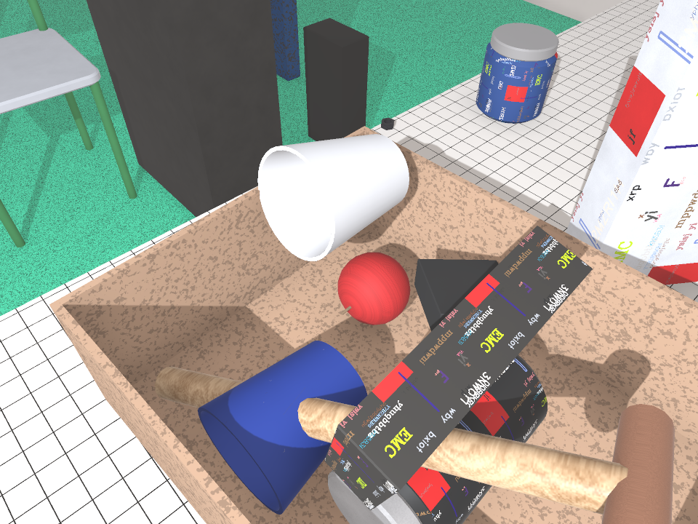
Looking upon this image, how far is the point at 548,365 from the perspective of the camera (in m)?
0.463

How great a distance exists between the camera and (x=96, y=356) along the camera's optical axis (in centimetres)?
32.5

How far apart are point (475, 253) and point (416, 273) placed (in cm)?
7.6

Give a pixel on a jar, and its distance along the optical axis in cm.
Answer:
(517,72), 67.7 cm

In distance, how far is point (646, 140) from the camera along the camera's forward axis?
407mm

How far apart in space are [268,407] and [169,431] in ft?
0.220

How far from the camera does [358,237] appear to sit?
0.570m

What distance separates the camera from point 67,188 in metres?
1.939

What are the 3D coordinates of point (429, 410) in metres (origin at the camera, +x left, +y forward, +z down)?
(-0.037, 0.248, 0.067)

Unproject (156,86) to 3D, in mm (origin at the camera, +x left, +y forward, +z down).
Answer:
(541, 1532, -492)

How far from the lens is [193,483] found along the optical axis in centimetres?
29.5

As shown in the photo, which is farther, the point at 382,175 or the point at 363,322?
the point at 363,322

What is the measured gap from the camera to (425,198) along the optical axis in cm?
48.8

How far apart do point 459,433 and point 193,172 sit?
4.910 feet

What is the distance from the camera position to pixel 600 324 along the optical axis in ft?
1.382

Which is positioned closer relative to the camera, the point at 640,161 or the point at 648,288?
the point at 648,288

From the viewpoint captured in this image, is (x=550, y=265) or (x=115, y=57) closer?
(x=550, y=265)

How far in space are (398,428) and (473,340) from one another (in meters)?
0.059
